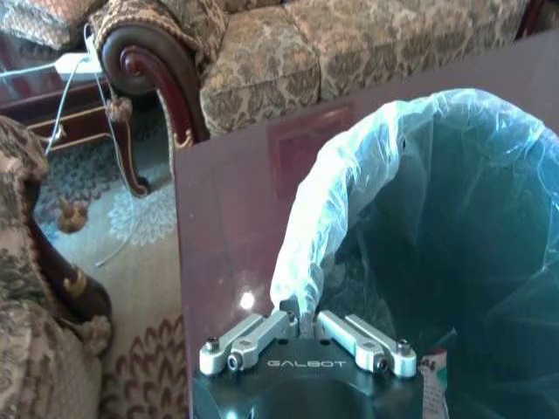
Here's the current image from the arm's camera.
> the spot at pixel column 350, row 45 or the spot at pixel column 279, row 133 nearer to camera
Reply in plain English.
The spot at pixel column 279, row 133 is in front.
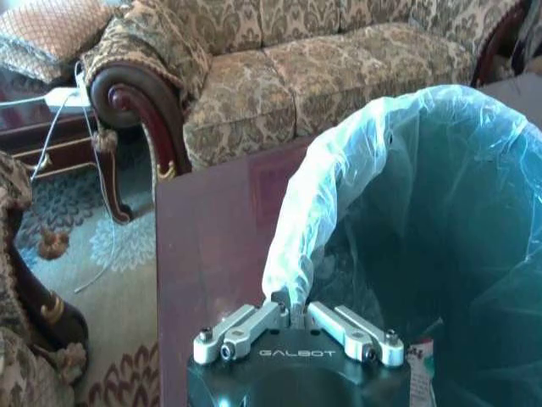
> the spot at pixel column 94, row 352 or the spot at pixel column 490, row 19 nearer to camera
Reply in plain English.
The spot at pixel column 94, row 352 is in front.
